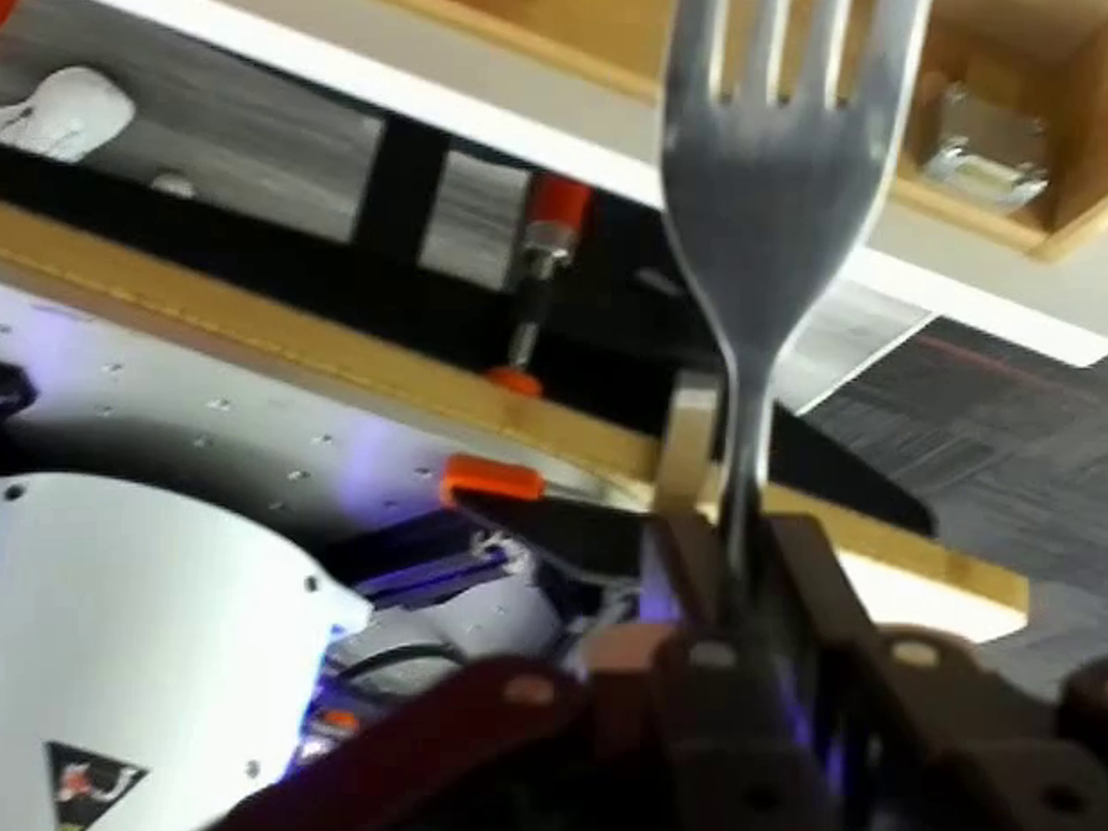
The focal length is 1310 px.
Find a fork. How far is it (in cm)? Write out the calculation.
Pixel: (778, 159)
Edges: (662, 170), (878, 210)
Size in the image = sqrt((878 - 662)**2 + (210 - 170)**2) = 220 px
True size ~ 2.6 cm
Depth = focal length * true size / size in the image = 1310 * 2.6 / 220 = 15.5 cm
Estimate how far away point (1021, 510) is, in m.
2.338
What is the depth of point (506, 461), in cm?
47.5
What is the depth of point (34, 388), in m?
0.495
